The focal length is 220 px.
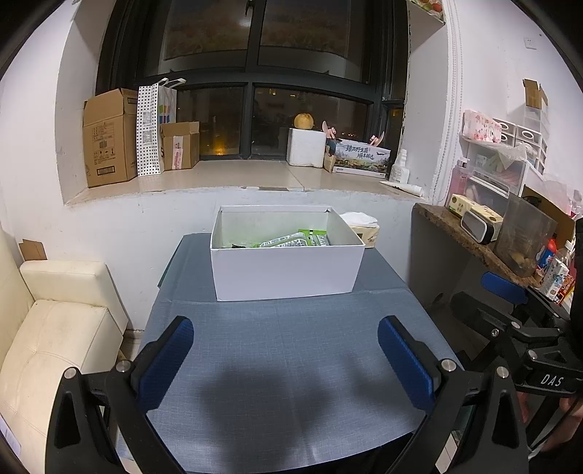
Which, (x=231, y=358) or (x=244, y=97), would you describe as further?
(x=244, y=97)

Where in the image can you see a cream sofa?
[54, 328]

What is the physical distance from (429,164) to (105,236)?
4.276ft

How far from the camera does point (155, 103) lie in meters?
0.624

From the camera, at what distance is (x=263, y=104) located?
3.214 ft

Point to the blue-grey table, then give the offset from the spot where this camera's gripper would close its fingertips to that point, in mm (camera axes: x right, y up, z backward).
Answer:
(291,357), offset (7, -132, -199)

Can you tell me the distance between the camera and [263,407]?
25.1cm

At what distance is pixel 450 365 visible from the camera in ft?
0.205

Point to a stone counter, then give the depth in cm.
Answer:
[473, 244], 50.9 cm

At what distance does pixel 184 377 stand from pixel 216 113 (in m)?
1.158

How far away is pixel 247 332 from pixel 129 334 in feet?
3.109

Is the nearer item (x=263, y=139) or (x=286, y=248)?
(x=286, y=248)

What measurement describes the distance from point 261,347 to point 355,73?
4.509 ft

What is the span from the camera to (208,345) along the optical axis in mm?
329

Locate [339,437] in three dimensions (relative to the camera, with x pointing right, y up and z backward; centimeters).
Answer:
(6.9, -24.4, -21.5)

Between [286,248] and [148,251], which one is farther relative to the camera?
[148,251]

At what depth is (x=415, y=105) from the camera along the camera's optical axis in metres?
0.742

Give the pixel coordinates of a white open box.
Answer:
(284, 271)

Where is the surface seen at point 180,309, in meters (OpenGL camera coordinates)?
(-0.204, -0.109, -0.385)

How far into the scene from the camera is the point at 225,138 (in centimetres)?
103.9

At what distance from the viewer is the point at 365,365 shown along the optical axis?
0.319m
